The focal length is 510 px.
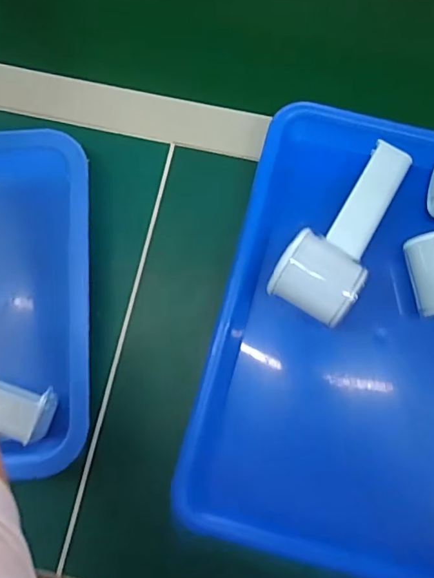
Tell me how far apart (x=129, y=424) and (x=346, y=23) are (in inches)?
27.04

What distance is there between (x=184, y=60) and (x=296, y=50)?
0.199m

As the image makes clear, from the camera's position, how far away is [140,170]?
1.446 ft

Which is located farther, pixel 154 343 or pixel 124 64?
pixel 124 64

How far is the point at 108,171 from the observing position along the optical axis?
449 mm

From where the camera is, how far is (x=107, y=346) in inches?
16.39

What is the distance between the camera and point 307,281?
351mm

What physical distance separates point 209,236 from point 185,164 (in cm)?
6.4

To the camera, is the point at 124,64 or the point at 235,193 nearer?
the point at 235,193

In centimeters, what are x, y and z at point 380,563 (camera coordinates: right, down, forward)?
(12.4, 20.7, 37.9)

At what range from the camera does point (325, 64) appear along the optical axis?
2.633 ft

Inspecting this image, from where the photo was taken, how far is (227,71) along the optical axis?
881 millimetres

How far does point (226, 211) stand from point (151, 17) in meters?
0.595

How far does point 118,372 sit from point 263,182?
189 millimetres

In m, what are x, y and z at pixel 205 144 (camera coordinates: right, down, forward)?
(-0.009, -0.126, 0.437)

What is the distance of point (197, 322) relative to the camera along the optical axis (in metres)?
0.429

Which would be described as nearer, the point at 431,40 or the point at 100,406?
the point at 100,406

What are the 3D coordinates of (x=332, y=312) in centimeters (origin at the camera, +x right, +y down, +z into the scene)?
(8.3, 1.6, 35.3)

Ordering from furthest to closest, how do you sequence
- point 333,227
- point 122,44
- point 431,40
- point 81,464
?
1. point 122,44
2. point 431,40
3. point 81,464
4. point 333,227

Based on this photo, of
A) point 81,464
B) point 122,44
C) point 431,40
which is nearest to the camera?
point 81,464

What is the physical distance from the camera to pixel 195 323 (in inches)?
16.89

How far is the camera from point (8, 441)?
1.280 feet

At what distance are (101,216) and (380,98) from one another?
54.3cm
